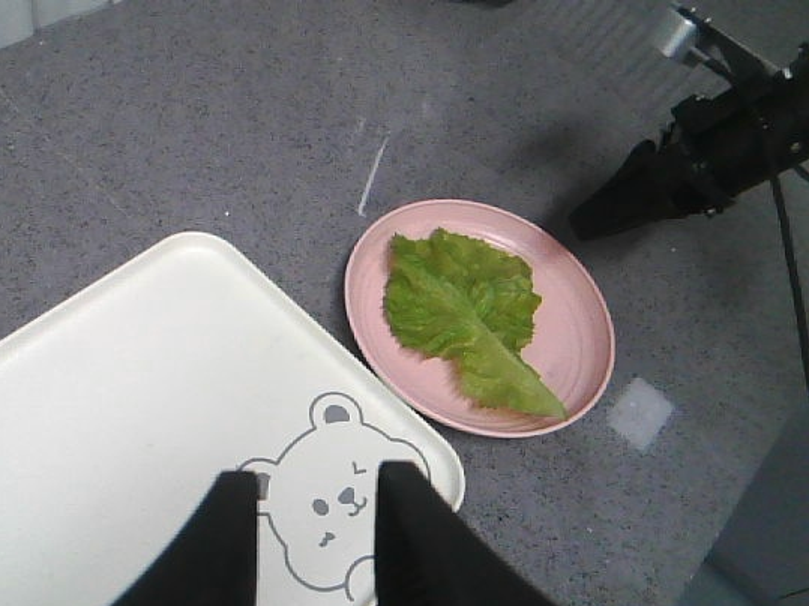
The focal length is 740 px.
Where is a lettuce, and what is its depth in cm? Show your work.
Location: (461, 300)
Edges: (401, 344), (532, 314)
Size in pixels = √((532 − 401)² + (344 − 314)²) = 134 px
Real size ≈ 10.0 cm
Depth = focal length × real size / size in pixels = 740 × 10.0 / 134 = 55.2 cm
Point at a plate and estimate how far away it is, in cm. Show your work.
Location: (572, 345)
Edges: (369, 227), (587, 408)
Size in pixels = √((587 − 369)² + (408 − 227)²) = 283 px
Real size ≈ 19.4 cm
Depth = focal length × real size / size in pixels = 740 × 19.4 / 283 = 50.7 cm
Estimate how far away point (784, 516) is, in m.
1.142
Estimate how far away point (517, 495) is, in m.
0.471
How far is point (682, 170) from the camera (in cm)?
46.8
